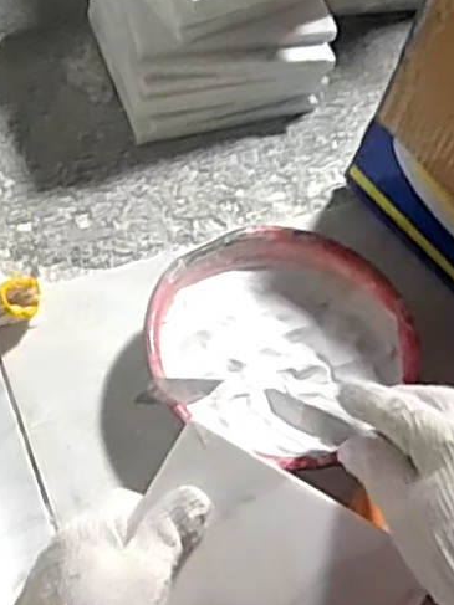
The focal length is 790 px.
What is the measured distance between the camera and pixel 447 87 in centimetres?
51.2

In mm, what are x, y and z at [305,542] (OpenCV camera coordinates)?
(42, 128, 418)

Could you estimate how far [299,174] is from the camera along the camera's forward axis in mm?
652

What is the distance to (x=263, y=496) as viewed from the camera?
1.383 ft

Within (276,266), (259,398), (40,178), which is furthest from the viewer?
(40,178)

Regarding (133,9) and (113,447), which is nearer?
(113,447)

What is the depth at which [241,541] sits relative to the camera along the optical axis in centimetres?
41.9

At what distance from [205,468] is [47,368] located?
153mm

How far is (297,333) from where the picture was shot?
522 millimetres

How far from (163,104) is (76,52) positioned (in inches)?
4.71

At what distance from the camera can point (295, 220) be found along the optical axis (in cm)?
62.7

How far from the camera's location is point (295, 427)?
19.10 inches

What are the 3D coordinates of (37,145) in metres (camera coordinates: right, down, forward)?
(-0.151, -0.123, 0.636)

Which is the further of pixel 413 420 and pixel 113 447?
pixel 113 447

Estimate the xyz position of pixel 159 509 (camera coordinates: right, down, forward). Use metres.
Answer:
(-0.035, 0.109, 0.404)

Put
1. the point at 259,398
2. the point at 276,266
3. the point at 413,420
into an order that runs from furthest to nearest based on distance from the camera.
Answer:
the point at 276,266 > the point at 259,398 > the point at 413,420

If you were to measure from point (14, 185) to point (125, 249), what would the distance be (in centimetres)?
10.1

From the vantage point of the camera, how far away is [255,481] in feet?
1.39

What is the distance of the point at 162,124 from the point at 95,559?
377mm

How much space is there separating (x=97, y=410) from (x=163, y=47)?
27.9cm

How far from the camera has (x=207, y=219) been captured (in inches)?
24.39
